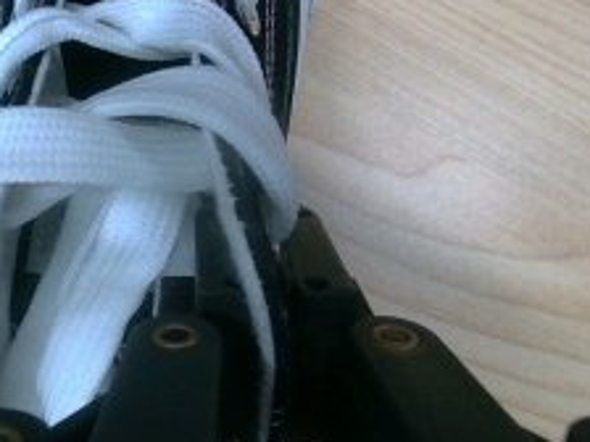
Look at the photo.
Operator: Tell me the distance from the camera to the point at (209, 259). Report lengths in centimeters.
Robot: 8.9 cm or so.
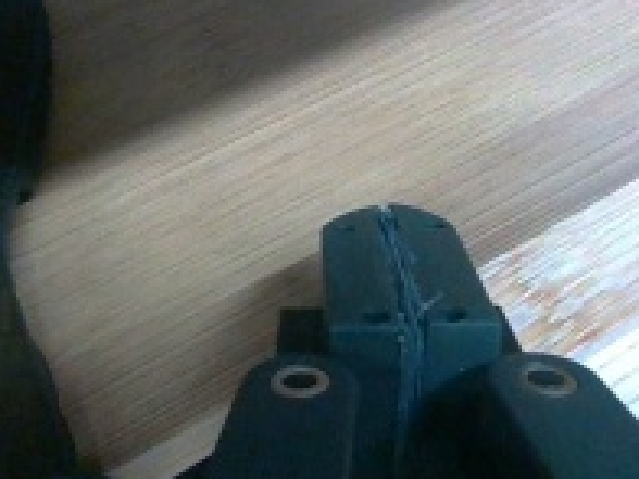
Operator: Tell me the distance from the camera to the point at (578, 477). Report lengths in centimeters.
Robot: 5.8 cm or so.
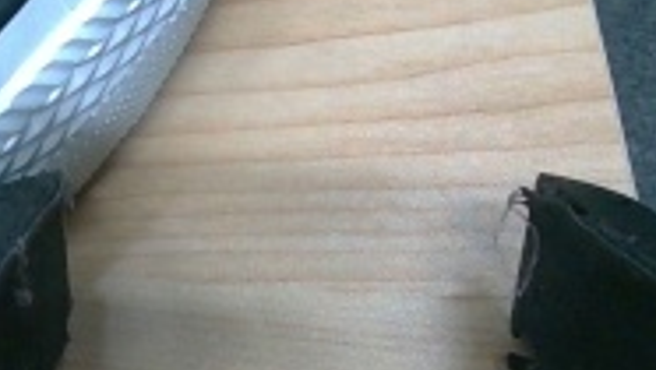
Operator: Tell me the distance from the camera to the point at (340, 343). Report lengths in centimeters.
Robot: 11.1 cm or so.
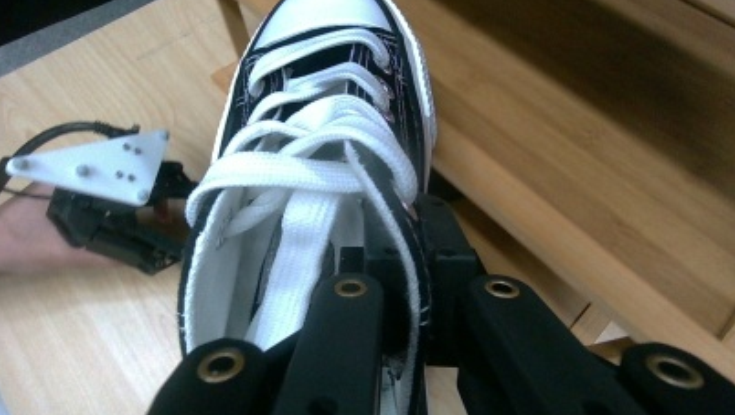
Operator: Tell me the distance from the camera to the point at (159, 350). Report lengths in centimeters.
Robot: 33.2 cm or so.
